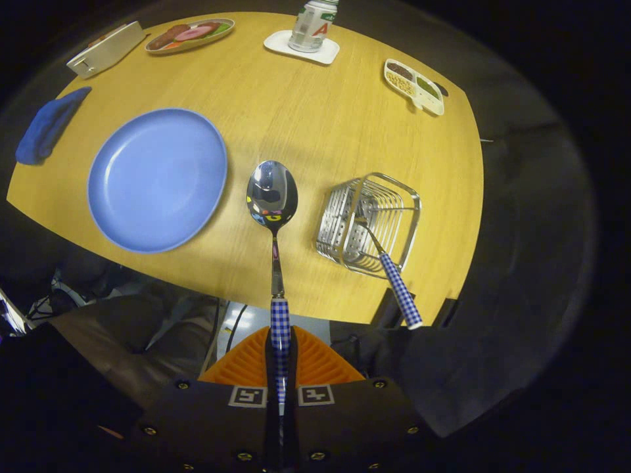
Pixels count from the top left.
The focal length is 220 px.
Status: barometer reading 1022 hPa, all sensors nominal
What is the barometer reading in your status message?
1022 hPa
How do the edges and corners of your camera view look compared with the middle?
They are dark and heavily shadowed, while the middle is bright and fairly clear.
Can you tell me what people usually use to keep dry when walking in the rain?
An umbrella or raincoat
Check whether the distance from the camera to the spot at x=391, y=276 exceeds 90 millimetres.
Yes
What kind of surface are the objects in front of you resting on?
A light wooden tabletop
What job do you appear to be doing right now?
Moving a piece of cutlery
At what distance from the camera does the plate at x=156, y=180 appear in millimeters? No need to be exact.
Its depth is about 207 millimetres.
